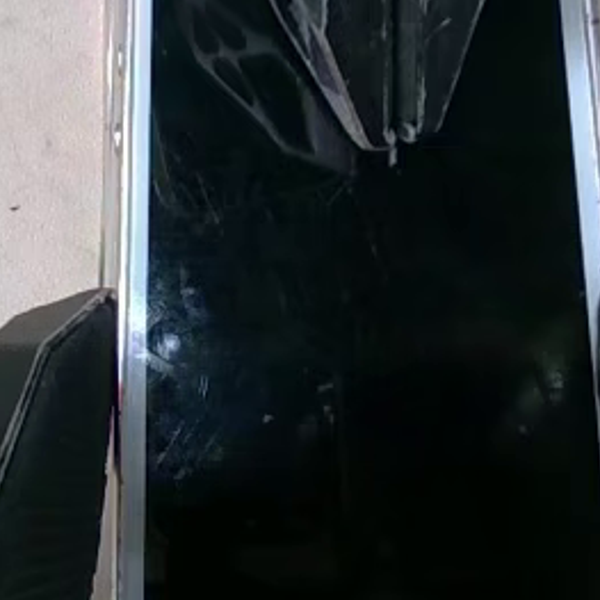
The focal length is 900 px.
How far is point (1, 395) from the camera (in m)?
0.073
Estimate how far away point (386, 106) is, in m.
0.093
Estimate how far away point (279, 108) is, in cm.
9.7
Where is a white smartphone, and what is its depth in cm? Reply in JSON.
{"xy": [377, 562], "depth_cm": 9.0}
